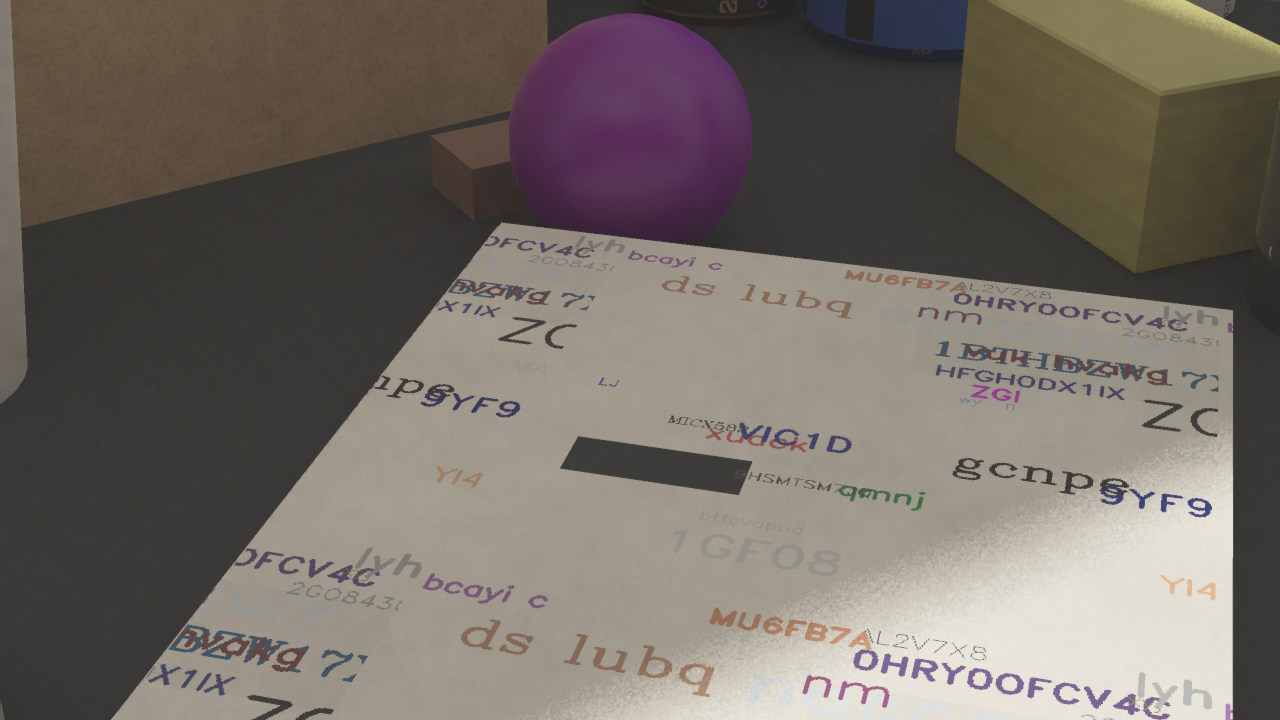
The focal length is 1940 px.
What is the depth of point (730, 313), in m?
0.39
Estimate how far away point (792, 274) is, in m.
0.41
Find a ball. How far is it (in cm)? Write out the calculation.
Pixel: (630, 131)
Endpoints: (511, 111), (751, 140)
Size in the image = √((751 - 511)² + (140 - 111)²) = 242 px
Real size ≈ 5.5 cm
Depth = focal length · real size / size in the image = 1940 · 5.5 / 242 = 44.1 cm
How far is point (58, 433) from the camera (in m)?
0.39
